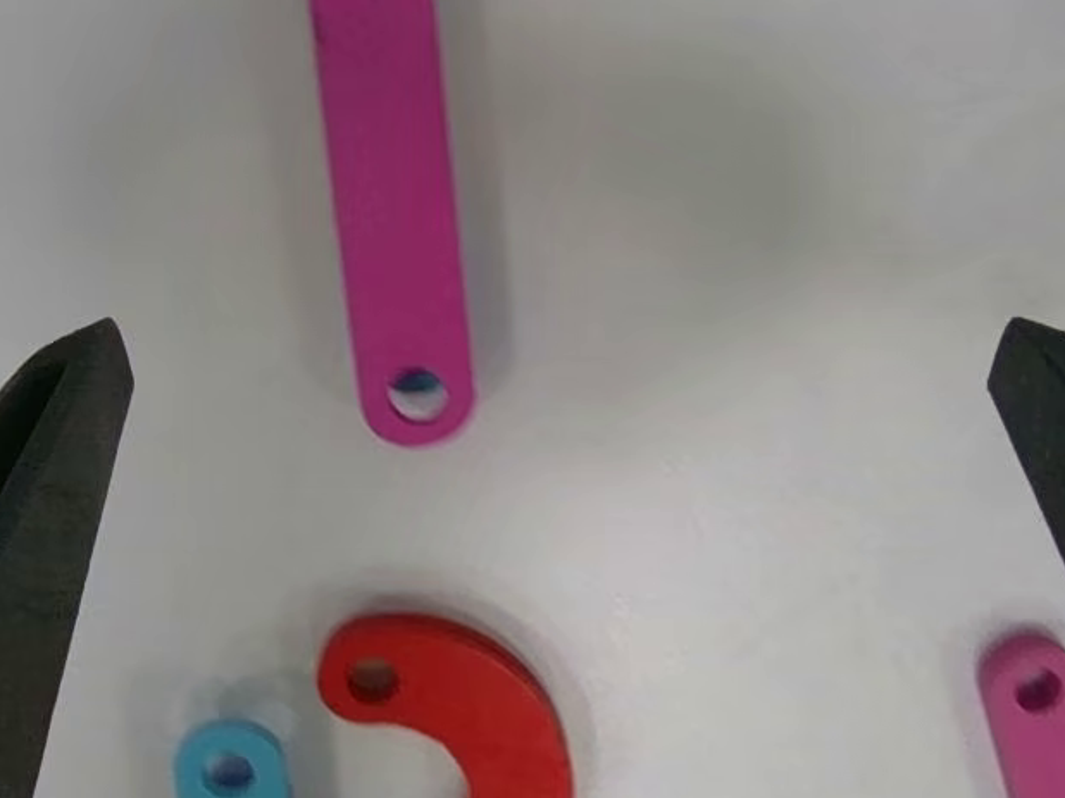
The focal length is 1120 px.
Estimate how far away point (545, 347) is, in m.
0.198
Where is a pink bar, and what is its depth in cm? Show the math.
Position in the image: (429, 319)
Opposite edges: (324, 122), (444, 107)
Size in pixels = sqrt((444 - 324)^2 + (122 - 107)^2) = 121 px
Actual size ≈ 1.9 cm
Distance = focal length * actual size / size in pixels = 1120 * 1.9 / 121 = 17.6 cm
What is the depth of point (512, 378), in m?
0.200
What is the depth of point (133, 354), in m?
0.197
